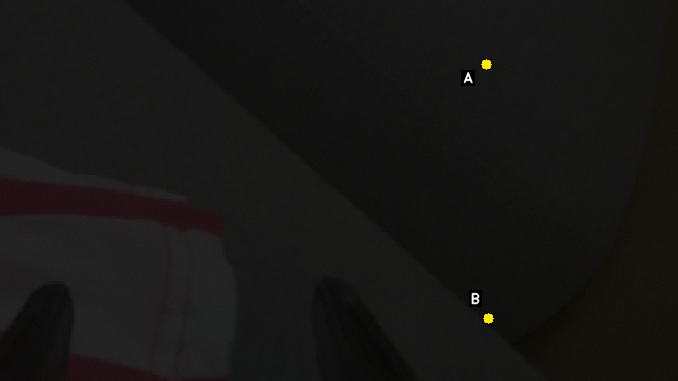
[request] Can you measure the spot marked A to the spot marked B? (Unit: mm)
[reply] 160 mm
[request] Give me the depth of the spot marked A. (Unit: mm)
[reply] 399 mm
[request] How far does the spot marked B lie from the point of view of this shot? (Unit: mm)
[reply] 425 mm
